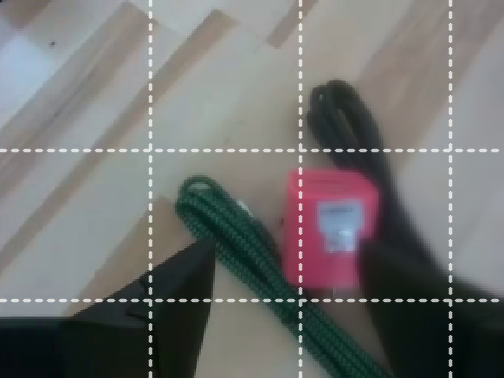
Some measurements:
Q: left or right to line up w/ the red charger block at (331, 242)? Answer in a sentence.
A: For the red charger block at (331, 242), it's right.
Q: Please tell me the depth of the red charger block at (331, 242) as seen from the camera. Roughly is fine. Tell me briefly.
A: Around 5 inches.
